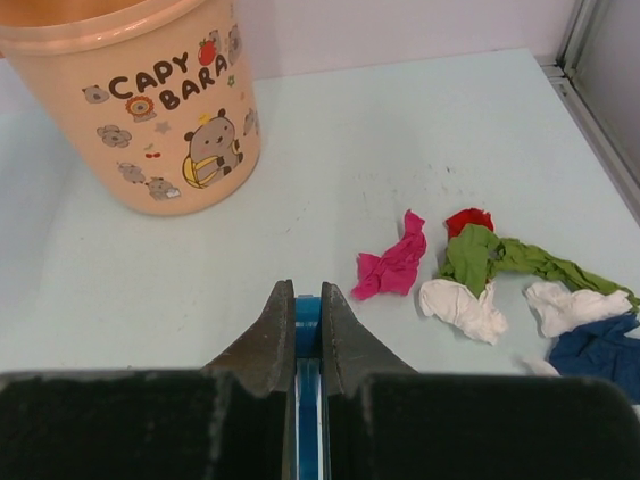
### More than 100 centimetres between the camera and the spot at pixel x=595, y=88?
No

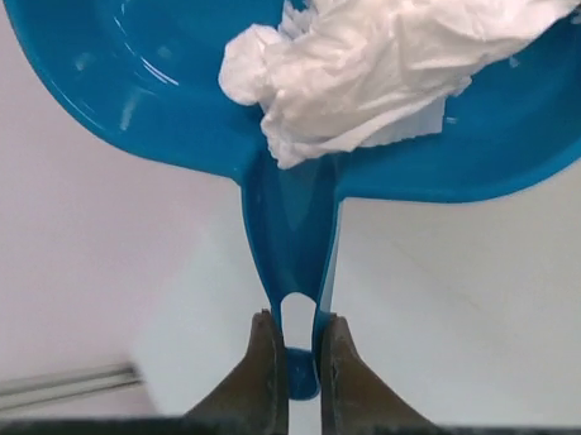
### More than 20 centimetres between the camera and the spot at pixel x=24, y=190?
Yes

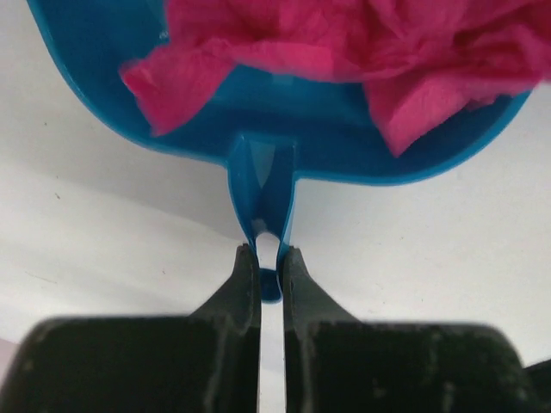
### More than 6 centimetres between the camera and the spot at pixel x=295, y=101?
Yes

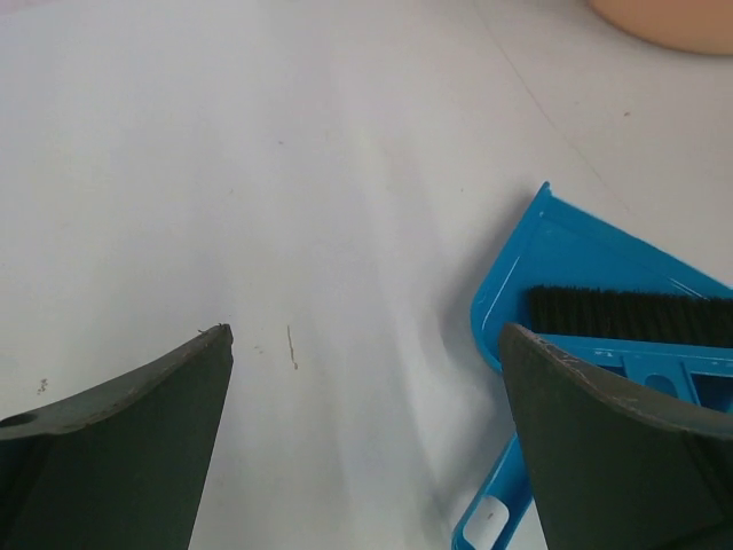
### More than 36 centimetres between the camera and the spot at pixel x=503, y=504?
No

